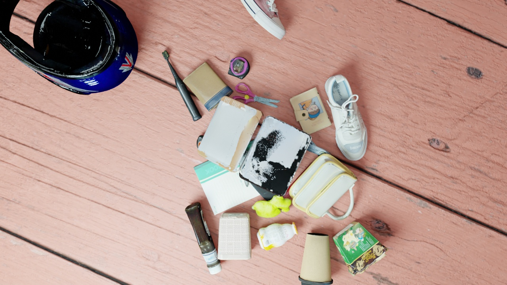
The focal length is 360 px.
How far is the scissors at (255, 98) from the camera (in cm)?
101.7
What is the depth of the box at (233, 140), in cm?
94.2
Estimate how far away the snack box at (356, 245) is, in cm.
98.0
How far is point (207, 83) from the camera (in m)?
0.990
